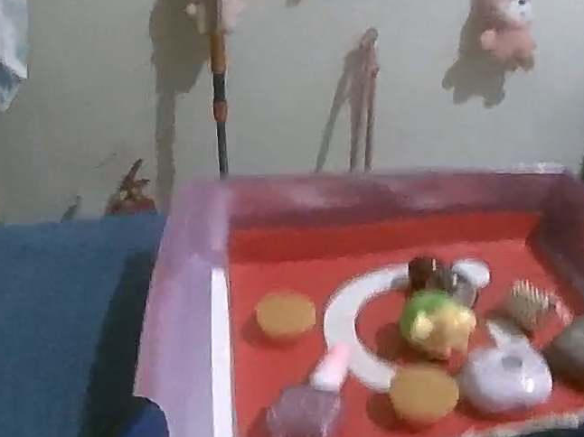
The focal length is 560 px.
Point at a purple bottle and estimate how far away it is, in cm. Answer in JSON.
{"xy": [302, 422], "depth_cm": 26.4}
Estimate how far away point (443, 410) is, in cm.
28.5
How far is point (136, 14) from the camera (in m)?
1.191
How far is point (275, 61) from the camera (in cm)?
133.8
